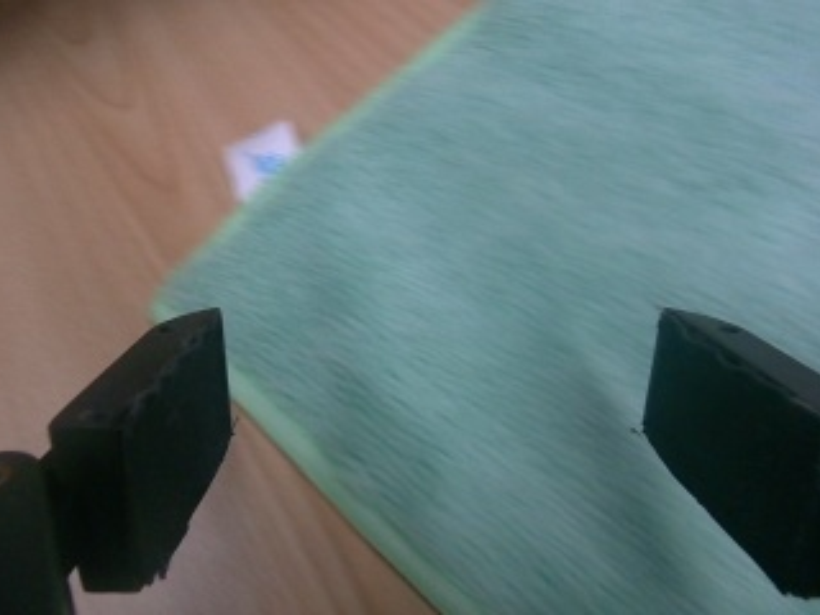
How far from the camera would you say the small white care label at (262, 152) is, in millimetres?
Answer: 164 millimetres.
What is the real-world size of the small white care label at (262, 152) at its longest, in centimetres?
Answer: 2.4 centimetres.
